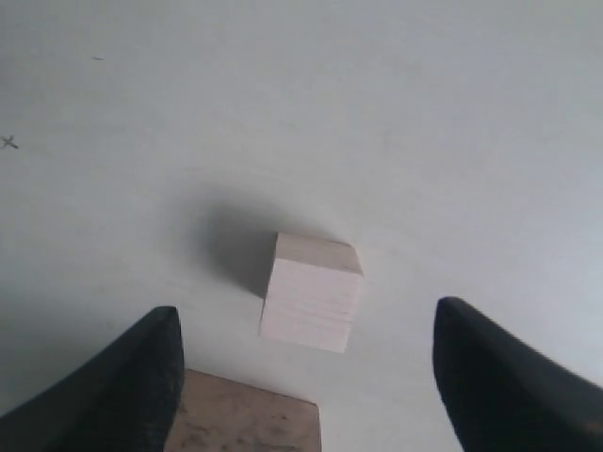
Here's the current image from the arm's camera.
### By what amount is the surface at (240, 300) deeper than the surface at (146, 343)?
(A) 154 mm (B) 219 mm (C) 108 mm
(A)

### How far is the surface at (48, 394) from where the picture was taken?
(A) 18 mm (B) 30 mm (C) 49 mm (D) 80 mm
(D)

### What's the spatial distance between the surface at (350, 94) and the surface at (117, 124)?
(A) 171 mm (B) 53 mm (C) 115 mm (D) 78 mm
(C)

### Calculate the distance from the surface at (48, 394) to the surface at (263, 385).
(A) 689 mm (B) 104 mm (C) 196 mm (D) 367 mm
(C)

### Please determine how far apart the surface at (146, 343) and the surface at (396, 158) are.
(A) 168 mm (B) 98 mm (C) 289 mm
(A)

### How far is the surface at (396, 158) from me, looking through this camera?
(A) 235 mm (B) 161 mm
(A)

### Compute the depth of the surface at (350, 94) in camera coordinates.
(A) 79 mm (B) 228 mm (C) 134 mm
(B)

